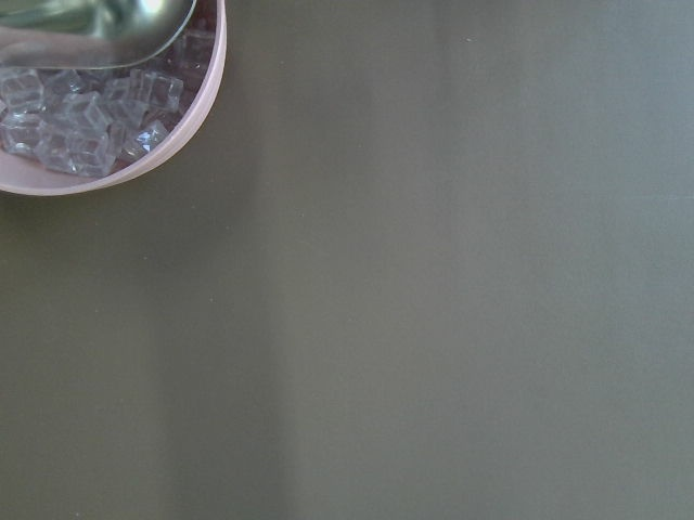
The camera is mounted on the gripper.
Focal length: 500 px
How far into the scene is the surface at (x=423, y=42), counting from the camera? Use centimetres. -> Approximately 36.4 centimetres.
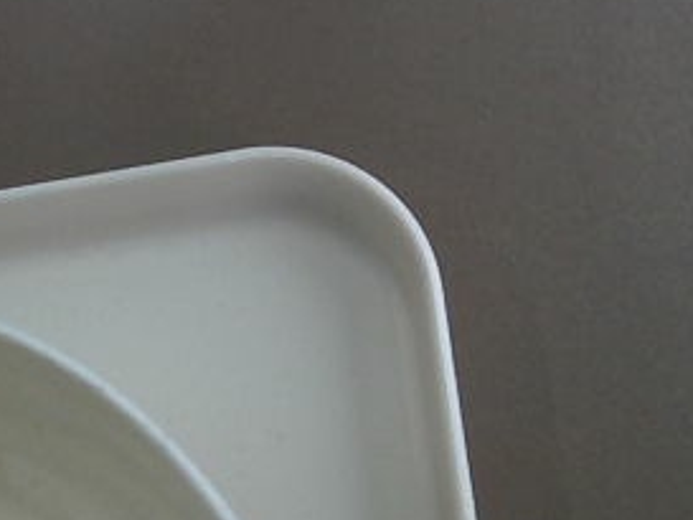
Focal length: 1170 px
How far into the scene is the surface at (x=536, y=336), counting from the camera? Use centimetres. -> Approximately 22.5 centimetres.
